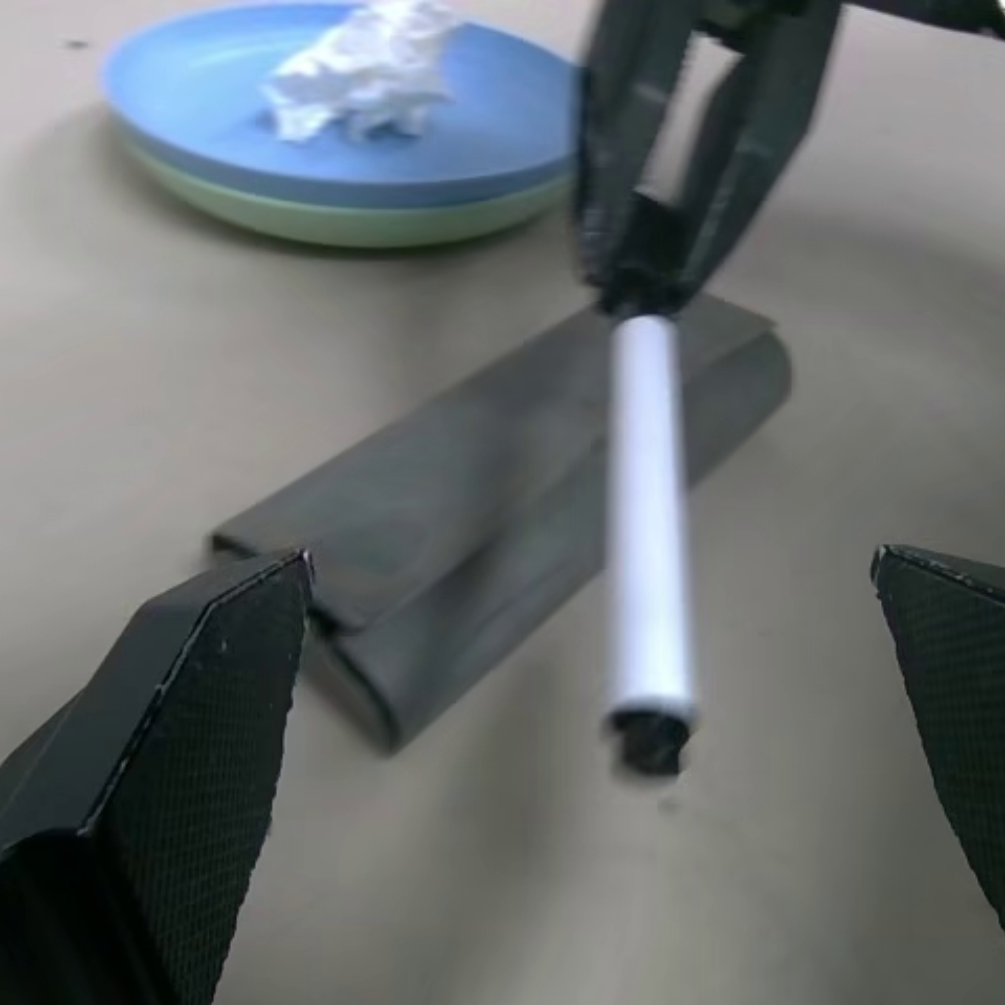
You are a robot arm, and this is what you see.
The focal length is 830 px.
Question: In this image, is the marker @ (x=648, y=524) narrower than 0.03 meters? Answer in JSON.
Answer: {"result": true}

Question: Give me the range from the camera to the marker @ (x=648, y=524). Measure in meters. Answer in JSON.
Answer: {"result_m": 0.117}

